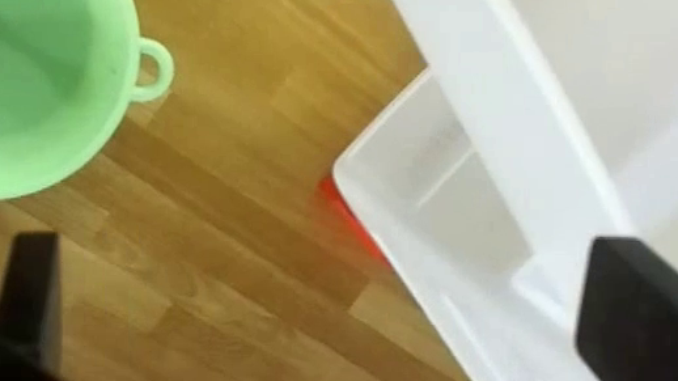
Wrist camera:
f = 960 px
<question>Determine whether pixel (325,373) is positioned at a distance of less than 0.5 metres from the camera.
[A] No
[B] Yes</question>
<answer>A</answer>
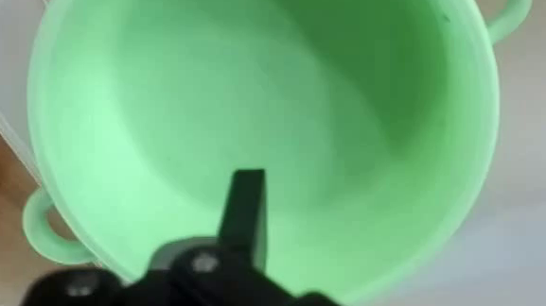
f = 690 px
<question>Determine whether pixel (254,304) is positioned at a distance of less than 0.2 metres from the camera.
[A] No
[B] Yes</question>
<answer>B</answer>
